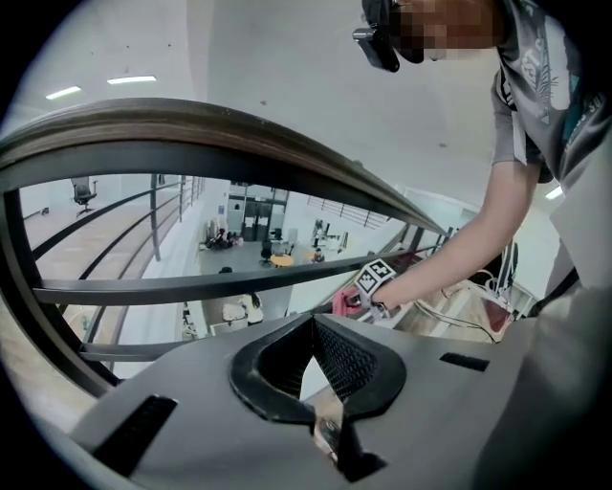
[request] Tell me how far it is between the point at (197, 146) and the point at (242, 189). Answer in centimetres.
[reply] 842.1
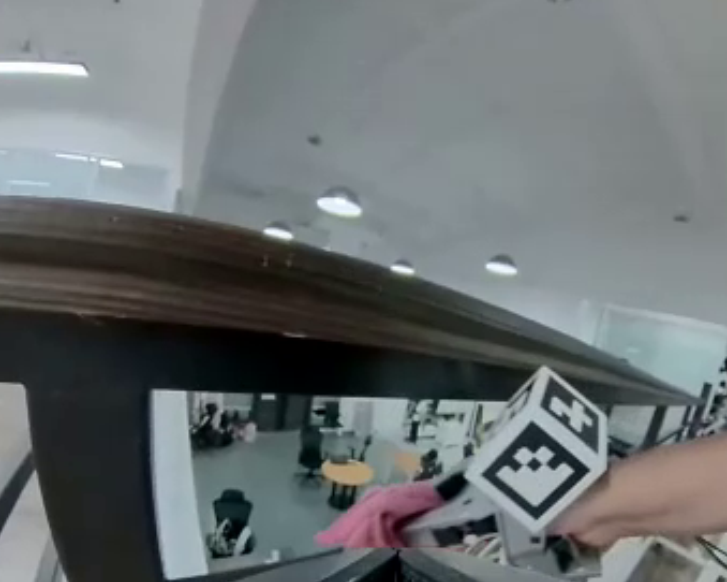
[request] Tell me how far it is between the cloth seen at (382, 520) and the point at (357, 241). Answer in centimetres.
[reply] 747.9
